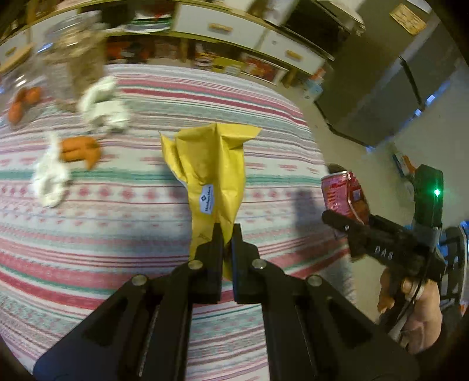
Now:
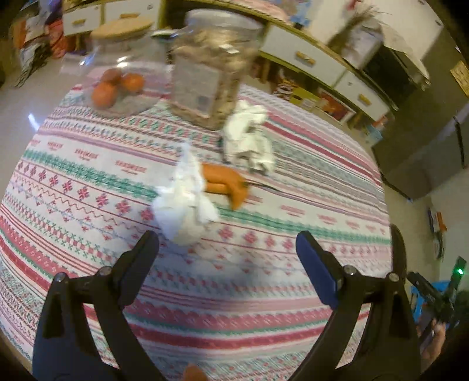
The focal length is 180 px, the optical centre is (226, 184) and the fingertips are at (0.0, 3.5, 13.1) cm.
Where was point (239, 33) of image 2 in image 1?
[77, 28]
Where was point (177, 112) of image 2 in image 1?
[60, 107]
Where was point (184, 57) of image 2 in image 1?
[47, 63]
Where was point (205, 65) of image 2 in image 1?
[59, 63]
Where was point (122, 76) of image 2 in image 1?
[26, 94]
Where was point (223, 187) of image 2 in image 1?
[77, 153]
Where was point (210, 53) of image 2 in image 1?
[61, 52]
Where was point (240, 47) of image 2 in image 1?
[80, 38]
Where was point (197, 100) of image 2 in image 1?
[64, 91]
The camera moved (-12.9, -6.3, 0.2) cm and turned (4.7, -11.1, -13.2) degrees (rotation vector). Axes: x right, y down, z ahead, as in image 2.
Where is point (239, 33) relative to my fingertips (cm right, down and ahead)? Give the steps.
Match in image 1: (77, 28)
Lens distortion: too large to triangulate
Estimated depth ≈ 14.2 cm
Right of the camera ≈ 1.4 cm
Down from the camera ≈ -16.1 cm
From the fingertips = (right, down, depth) - fingertips = (1.4, -16.1, 14.2) - (0.0, 3.5, 13.1) = (1.4, -19.6, 1.1) cm
Between the fingers? no
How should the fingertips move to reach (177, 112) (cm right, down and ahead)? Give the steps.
Match in image 1: (60, 107)
Lens distortion: too large to triangulate
Estimated depth ≈ 22.9 cm
Right of the camera ≈ -6.8 cm
Down from the camera ≈ -9.9 cm
From the fingertips = (right, down, depth) - fingertips = (-6.8, -9.9, 22.9) - (0.0, 3.5, 13.1) = (-6.8, -13.4, 9.8) cm
Between the fingers? no
